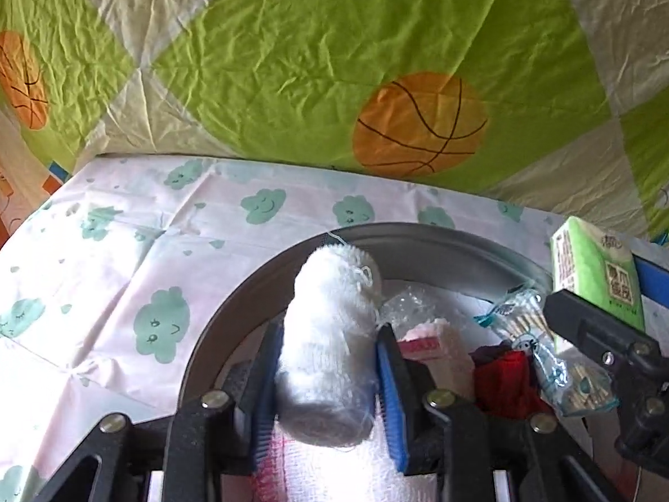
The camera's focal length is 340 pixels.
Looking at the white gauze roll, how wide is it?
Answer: About 2.9 cm, judging by the image.
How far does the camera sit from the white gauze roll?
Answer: Estimated at 8.9 cm.
